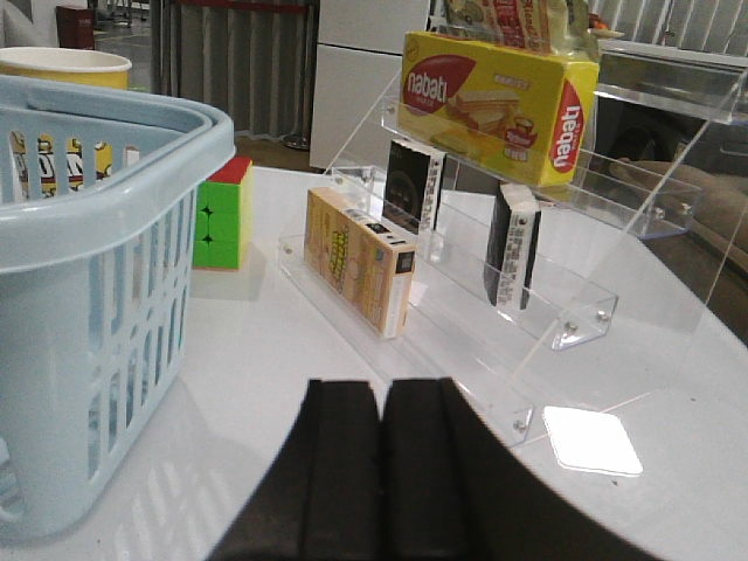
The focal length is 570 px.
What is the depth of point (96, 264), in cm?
24.5
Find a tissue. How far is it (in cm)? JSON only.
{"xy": [511, 246], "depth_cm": 38.8}
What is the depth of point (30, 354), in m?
0.225
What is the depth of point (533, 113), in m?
0.427
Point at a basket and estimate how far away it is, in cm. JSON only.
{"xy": [140, 139], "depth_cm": 37.3}
